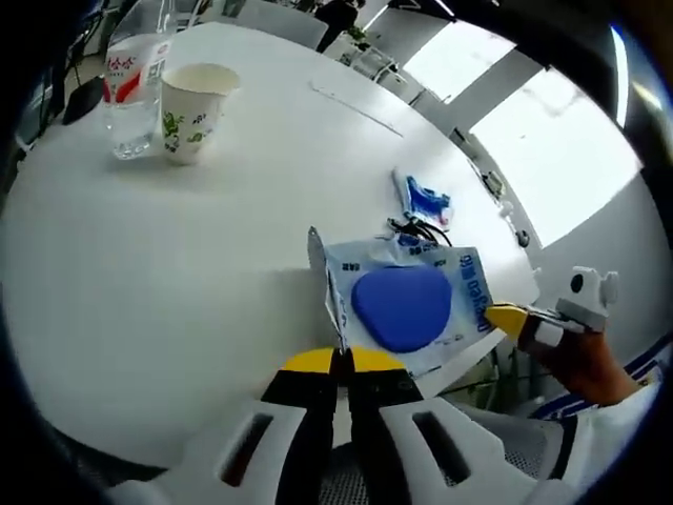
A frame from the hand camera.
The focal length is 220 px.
- I want the one farther from the camera, the wipes packet near column 415, row 303 or the white tabletop near column 158, row 274.
- the wipes packet
- Which sits closer to the camera, pixel column 433, row 359 or pixel column 190, row 110, in this frame?
- pixel column 190, row 110
- Give me the range from the camera to pixel column 442, row 105.
- 1.32 metres
- how far away is pixel column 194, row 249 from the camera in this shot
- 0.14 metres
- Check whether pixel column 299, row 213 lies at a greater depth than pixel column 291, row 66. Write 1 for yes and 0 for no.
- 0
